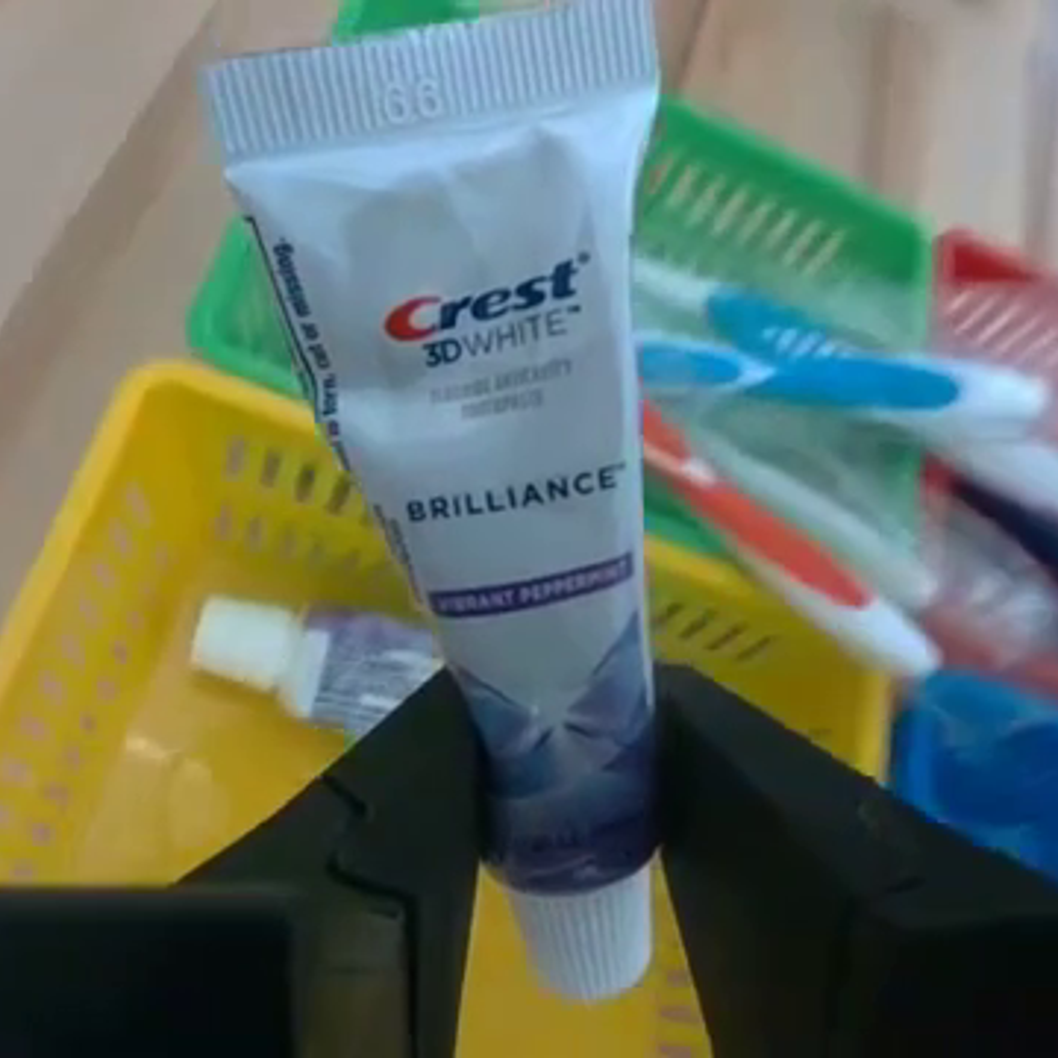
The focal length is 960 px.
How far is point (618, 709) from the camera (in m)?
0.09
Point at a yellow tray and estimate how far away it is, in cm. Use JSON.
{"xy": [113, 765], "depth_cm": 19.0}
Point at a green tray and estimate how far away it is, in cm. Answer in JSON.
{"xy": [753, 218], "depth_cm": 24.3}
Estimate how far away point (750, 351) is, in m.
0.20
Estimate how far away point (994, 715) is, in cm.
19.1
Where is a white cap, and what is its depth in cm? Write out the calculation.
Pixel: (583, 927)
Opposite edges: (529, 951), (650, 928)
Size in the image = √((650 - 529)² + (951 - 928)²) = 123 px
Actual size ≈ 1.4 cm
Depth = focal length × actual size / size in the image = 960 × 1.4 / 123 = 10.9 cm
